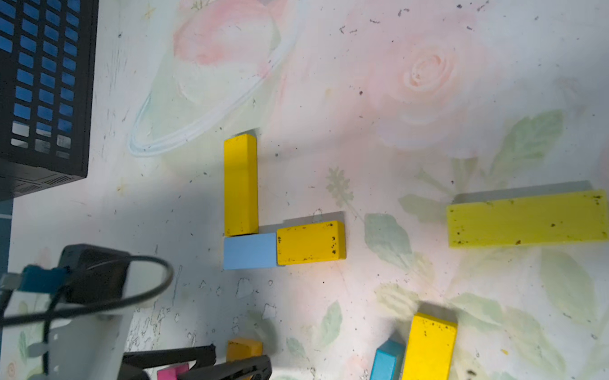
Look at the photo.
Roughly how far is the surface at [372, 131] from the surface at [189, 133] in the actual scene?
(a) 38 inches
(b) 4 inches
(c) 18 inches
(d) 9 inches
d
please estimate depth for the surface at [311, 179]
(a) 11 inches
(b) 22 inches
a
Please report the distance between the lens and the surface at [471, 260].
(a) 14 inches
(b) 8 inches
b
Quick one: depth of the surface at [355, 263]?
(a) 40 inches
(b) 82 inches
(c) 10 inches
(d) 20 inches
c
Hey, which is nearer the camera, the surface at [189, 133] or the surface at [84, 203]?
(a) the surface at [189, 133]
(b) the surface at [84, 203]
a
